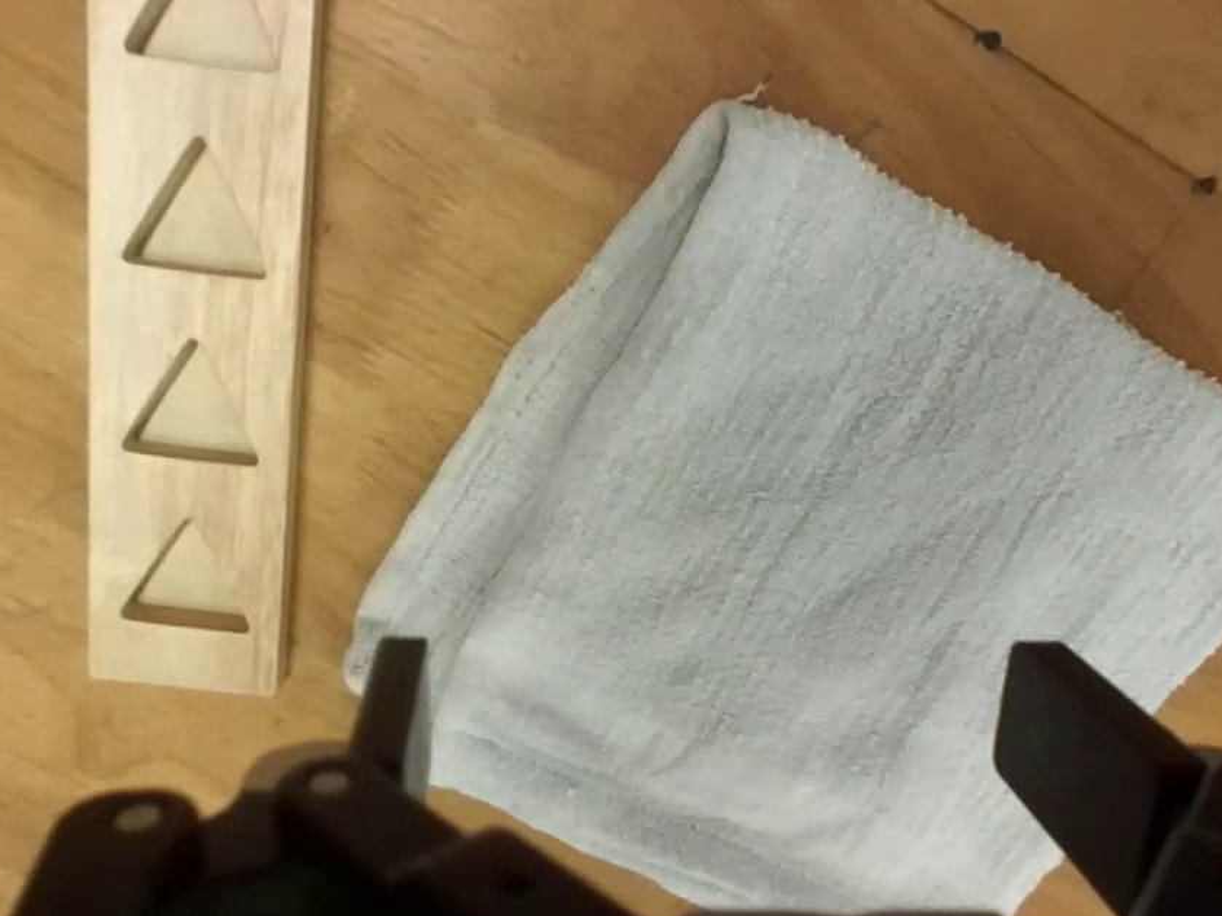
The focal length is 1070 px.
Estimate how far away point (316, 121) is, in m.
0.268
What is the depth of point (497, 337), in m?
0.286
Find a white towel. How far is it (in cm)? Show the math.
Location: (833, 463)
Edges: (641, 871), (1034, 263)
Apparent span = √((1034 - 641)² + (871 - 263)²) = 724 px
Physical span ≈ 20.6 cm
Distance = focal length · physical span / apparent span = 1070 · 20.6 / 724 = 30.4 cm
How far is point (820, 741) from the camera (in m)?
0.322
